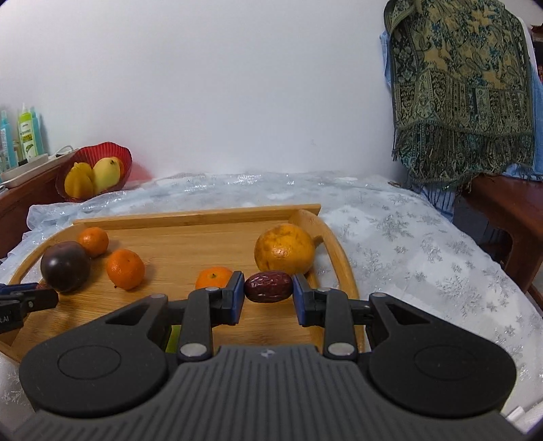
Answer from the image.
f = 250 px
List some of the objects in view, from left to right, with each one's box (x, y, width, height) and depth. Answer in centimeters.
wooden tray: [0, 205, 359, 156], 27.4 cm
dark purple round fruit: [40, 241, 51, 51], 19.0 cm
red glass bowl: [56, 142, 76, 61], 55.1 cm
yellow pear: [64, 167, 30, 32], 42.8 cm
yellow pear: [73, 162, 21, 19], 42.9 cm
orange fruit: [77, 227, 32, 31], 24.6 cm
yellow pear: [92, 157, 28, 37], 46.3 cm
orange fruit: [106, 249, 39, 41], 20.1 cm
orange fruit: [195, 266, 38, 23], 19.0 cm
orange fruit: [254, 223, 61, 53], 20.0 cm

